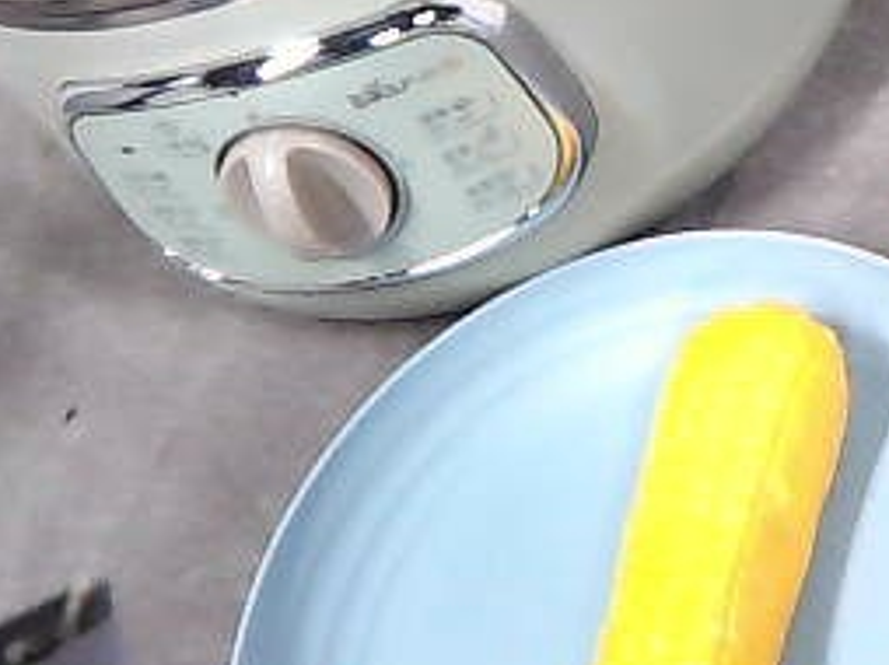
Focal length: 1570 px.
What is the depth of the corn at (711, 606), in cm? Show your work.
Actual size: about 3.7 cm
Edges: (618, 581), (787, 626)
Size in the image = sqrt((787 - 618)^2 + (626 - 581)^2) = 175 px
Distance from the camera = focal length * actual size / size in the image = 1570 * 3.7 / 175 = 33.2 cm
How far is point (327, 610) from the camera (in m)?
0.380
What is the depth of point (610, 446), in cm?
38.9
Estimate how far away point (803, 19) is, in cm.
39.7
